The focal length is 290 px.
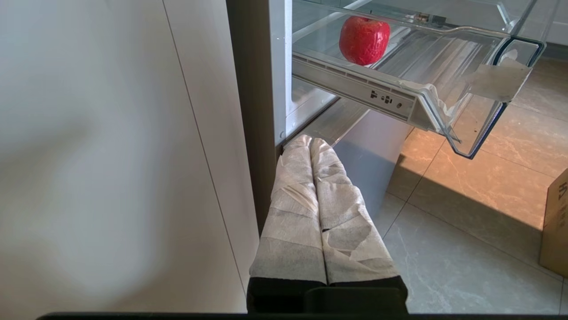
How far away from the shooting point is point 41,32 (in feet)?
0.548

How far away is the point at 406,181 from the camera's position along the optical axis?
4.534 ft

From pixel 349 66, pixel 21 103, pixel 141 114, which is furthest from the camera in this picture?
pixel 349 66

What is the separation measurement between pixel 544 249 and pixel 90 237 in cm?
148.9

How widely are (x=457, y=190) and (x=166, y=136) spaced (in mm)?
1426

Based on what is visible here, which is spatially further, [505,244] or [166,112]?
[505,244]

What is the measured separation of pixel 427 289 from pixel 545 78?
1.875m

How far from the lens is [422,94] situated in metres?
0.314

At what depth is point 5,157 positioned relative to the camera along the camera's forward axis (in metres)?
0.177

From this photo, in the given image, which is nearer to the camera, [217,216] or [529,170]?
[217,216]

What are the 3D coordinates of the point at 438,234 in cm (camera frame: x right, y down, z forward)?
(64.5, 29.2, 118.9)

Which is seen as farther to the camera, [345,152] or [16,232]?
[345,152]

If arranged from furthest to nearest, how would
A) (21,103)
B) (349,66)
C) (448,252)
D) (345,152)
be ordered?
(448,252), (345,152), (349,66), (21,103)

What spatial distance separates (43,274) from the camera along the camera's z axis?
0.749 feet

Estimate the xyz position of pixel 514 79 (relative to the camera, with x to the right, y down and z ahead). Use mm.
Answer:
(206, -75, 252)

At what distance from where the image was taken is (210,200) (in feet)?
1.182

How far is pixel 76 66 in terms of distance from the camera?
0.617 feet

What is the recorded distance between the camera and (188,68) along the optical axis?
0.824ft

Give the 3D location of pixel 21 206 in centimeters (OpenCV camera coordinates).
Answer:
(-18.1, 2.9, 19.5)

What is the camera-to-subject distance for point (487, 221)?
4.004ft

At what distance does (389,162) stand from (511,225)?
2.440 ft

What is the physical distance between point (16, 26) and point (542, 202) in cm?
174.9

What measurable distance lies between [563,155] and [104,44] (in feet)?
6.636
